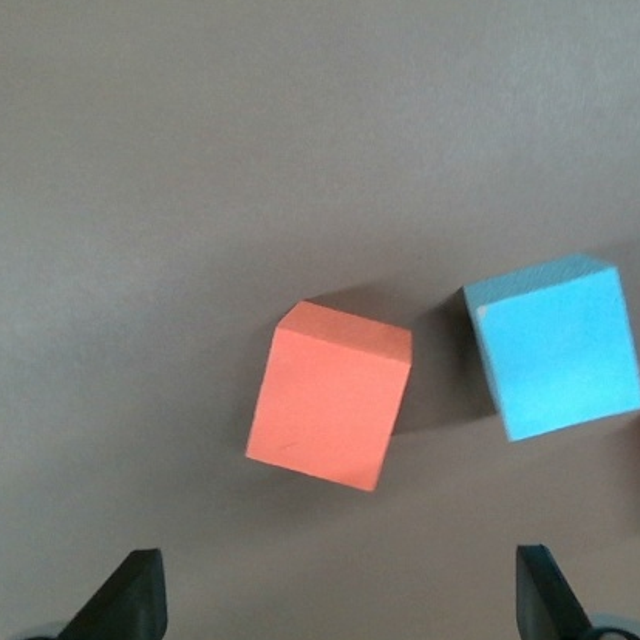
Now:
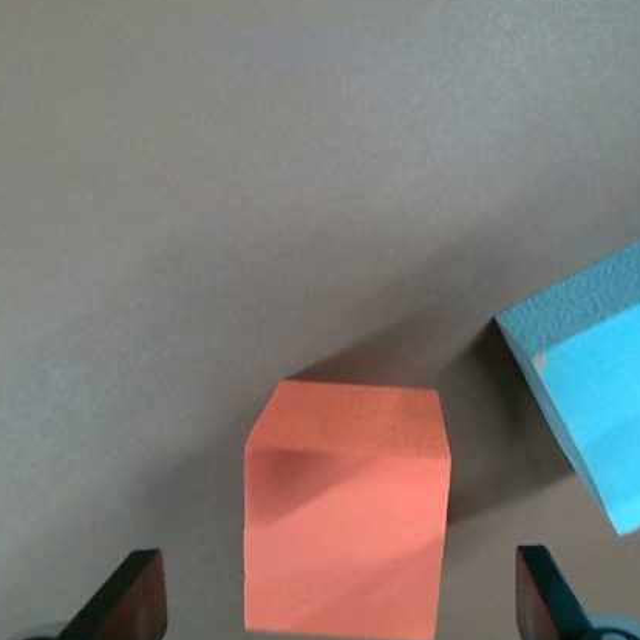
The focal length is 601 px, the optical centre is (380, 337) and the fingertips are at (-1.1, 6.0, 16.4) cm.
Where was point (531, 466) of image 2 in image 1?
[466, 403]
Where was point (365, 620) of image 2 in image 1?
[330, 465]
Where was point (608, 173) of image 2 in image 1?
[561, 202]
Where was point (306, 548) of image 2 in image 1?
[300, 406]
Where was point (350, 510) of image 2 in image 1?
[335, 386]
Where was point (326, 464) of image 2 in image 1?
[326, 352]
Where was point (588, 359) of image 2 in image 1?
[513, 315]
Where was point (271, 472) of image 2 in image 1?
[288, 348]
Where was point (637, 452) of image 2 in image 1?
[534, 384]
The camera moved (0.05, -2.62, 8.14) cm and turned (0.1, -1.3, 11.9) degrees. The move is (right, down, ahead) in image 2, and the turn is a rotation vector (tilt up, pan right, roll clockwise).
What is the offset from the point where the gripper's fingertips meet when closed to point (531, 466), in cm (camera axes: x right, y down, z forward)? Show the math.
Same point in image 1: (466, 403)
Lens distortion: small
Without the rotation = (466, 403) rotated by (-0.1, 1.3, -11.9) degrees = (492, 384)
Shift in y = 384 − 466 = -82 px
Pixels from centre = 384 − 337 = 47 px
Depth = (focal length × move down − pixels from centre × move ahead) / shift = (601 × (-2.62) − 47 × 8.14) / (-82) = (-1574.62 − 382.58) / (-82) = -1957.2 / (-82) = 23.9 cm
Right of the camera = (x − centre x) × depth / focal length = (531 − 380) × 23.9 / 601 = 6.0 cm
Down from the camera = (y − centre y) × depth / focal length = (466 − 337) × 23.9 / 601 = 5.1 cm
From the fingertips = (right, down, depth) − fingertips = (6.0, 5.1, 23.9) − (-1.1, 6.0, 16.4) = (7.1, -0.9, 7.5) cm
Is that point where the fingertips would close? no
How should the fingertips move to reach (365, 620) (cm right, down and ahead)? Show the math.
Same point in image 1: (330, 465)
Lens distortion: small
Without the rotation = (330, 465) rotated by (-0.1, 1.3, -11.9) degrees = (371, 472)
Shift in y = 472 − 620 = -148 px
Pixels from centre = 472 − 337 = 135 px
Depth = (focal length × move down − pixels from centre × move ahead) / shift = (601 × (-2.62) − 135 × 8.14) / (-148) = (-1574.62 − 1098.9) / (-148) = -2673.52 / (-148) = 18.1 cm
Right of the camera = (x − centre x) × depth / focal length = (365 − 380) × 18.1 / 601 = -0.5 cm
Down from the camera = (y − centre y) × depth / focal length = (620 − 337) × 18.1 / 601 = 8.5 cm
From the fingertips = (right, down, depth) − fingertips = (-0.5, 8.5, 18.1) − (-1.1, 6.0, 16.4) = (0.6, 2.5, 1.7) cm
Is that point where the fingertips would close? no
